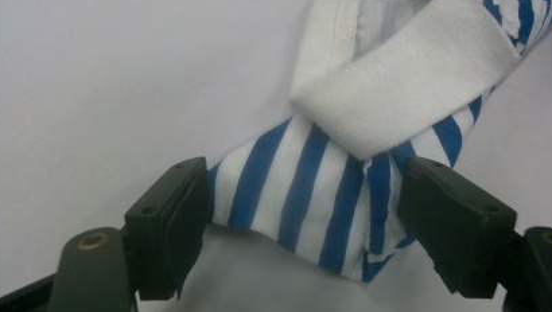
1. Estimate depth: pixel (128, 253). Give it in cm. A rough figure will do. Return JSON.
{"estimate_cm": 6}
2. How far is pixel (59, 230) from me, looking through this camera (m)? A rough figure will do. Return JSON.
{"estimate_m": 0.11}
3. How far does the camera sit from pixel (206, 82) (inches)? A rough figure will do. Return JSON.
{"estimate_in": 5}
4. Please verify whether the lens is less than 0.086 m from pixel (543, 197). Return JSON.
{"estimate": false}
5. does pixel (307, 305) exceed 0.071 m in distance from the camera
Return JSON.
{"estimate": true}
